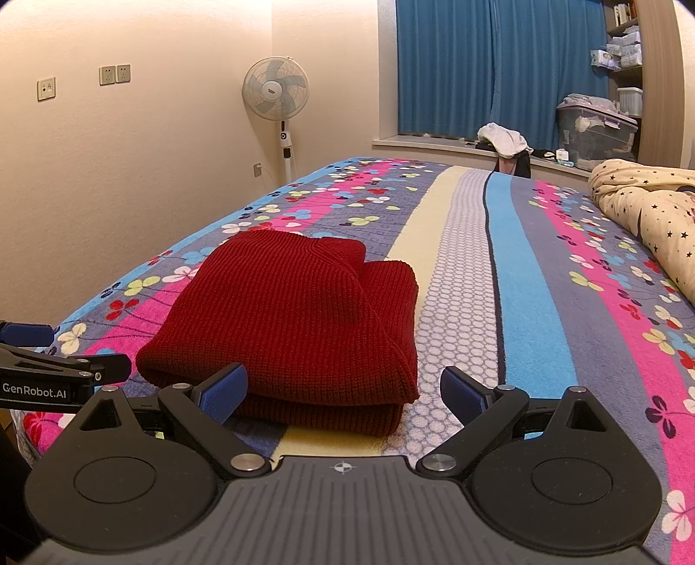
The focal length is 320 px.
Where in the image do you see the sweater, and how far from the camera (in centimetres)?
x=296, y=313, 28.9 centimeters
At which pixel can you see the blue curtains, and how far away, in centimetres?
x=491, y=65, 191.8 centimeters
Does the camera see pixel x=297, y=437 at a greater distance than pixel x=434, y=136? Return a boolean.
false
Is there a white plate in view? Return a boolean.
false
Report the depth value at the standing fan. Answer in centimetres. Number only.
171.4
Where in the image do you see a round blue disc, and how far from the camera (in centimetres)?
not found
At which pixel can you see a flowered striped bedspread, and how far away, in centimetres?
x=530, y=304, 43.5 centimeters
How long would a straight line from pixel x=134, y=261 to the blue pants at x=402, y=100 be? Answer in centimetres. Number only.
not in frame
